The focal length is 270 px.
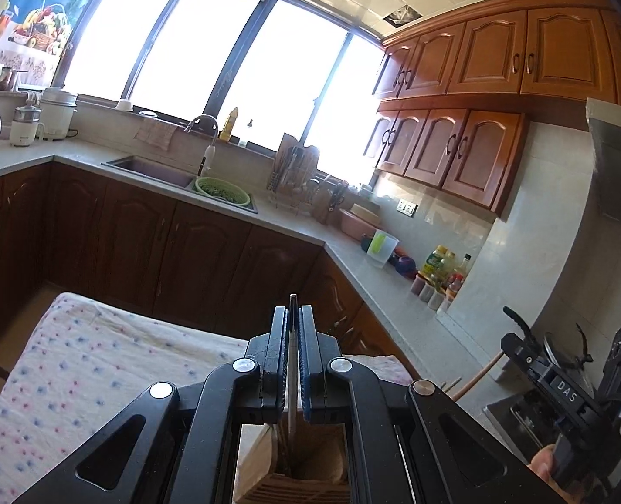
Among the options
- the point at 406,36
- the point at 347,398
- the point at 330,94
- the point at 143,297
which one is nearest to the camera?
the point at 347,398

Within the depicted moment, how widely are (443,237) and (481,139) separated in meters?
0.575

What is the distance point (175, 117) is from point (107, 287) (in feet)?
3.795

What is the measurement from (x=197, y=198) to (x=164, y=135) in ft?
2.191

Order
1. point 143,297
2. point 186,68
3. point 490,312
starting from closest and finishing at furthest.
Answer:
point 490,312
point 143,297
point 186,68

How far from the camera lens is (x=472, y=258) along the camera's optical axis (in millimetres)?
1098

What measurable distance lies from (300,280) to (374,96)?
4.256 feet

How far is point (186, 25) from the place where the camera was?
1211 mm

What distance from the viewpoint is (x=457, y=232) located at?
1.230 metres

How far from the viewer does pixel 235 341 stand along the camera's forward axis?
482 millimetres

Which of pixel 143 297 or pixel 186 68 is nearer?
pixel 143 297

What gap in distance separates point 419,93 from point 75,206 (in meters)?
1.790

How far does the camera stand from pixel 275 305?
138.5 cm

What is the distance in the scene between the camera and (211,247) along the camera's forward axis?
3.835 ft

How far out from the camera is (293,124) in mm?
1731

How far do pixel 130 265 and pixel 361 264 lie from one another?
1098 mm

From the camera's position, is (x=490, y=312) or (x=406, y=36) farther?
(x=406, y=36)

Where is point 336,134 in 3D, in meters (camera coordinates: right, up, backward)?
(0.199, 0.857, -1.838)

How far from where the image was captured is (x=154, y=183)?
3.260 ft

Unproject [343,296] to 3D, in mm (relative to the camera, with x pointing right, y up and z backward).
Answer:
(128, -172, -1040)

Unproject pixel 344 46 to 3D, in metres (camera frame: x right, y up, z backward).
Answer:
(0.287, 1.519, -1.560)

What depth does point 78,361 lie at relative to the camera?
25.5 cm

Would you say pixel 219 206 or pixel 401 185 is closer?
pixel 219 206
